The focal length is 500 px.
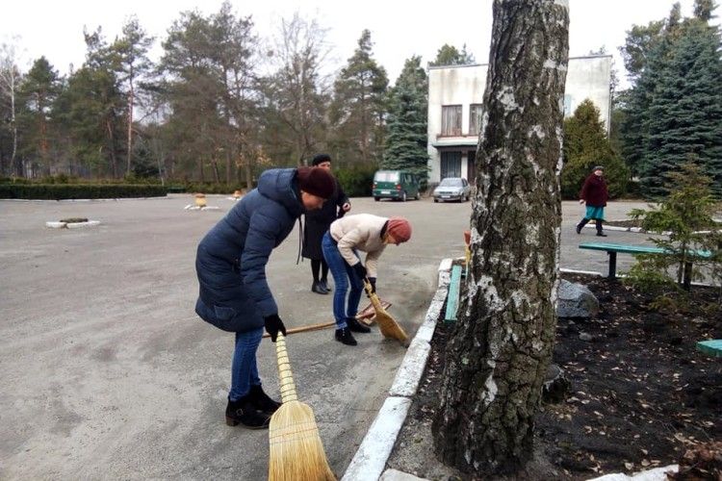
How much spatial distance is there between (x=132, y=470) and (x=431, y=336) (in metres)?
2.61

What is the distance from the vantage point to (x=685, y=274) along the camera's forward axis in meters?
5.28

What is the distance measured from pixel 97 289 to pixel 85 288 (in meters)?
0.20

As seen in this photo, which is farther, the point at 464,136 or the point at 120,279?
the point at 464,136

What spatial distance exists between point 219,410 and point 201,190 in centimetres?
3812

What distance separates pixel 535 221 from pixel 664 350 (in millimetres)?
2526

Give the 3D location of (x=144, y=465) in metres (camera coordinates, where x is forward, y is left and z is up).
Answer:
(2.77, 1.20, -1.25)

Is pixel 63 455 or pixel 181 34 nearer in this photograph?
pixel 63 455

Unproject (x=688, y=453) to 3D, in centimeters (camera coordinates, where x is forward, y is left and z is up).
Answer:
(222, -146, -95)

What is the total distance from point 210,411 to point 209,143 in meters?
37.2

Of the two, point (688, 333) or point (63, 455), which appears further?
point (688, 333)

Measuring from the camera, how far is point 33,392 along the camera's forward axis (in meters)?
3.62

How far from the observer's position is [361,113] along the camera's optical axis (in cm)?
4000

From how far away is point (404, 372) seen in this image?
3646 millimetres

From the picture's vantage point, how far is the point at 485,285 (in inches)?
97.0

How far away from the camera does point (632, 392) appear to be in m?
3.28

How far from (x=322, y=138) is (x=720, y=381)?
34.5m

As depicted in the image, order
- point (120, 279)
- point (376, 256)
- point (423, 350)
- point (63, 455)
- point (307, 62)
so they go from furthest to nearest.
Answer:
point (307, 62) → point (120, 279) → point (376, 256) → point (423, 350) → point (63, 455)

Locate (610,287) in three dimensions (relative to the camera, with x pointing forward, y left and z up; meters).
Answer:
(6.05, -3.03, -0.57)

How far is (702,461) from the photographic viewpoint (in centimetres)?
212

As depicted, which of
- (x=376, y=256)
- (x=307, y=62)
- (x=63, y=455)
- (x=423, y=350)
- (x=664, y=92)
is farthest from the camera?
(x=307, y=62)

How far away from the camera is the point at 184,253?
964 centimetres

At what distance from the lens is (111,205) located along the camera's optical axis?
2475cm
